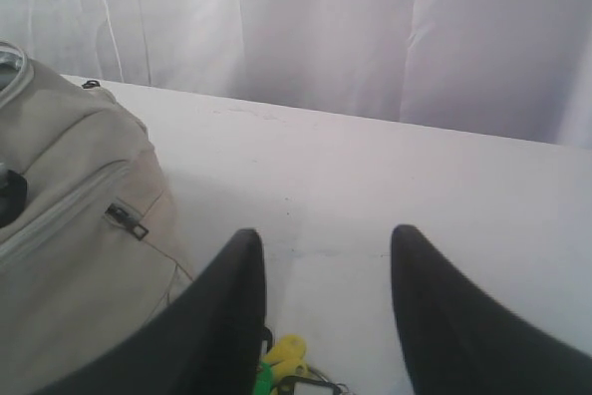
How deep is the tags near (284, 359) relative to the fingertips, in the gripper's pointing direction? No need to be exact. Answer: The tags near (284, 359): 20 centimetres.
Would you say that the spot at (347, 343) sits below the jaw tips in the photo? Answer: Yep.
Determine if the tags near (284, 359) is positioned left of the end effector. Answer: yep
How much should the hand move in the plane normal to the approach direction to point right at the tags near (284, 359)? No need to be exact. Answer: It's 2 centimetres left and 22 centimetres down.
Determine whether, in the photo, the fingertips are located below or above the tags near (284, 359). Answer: In the photo, the fingertips are above the tags near (284, 359).
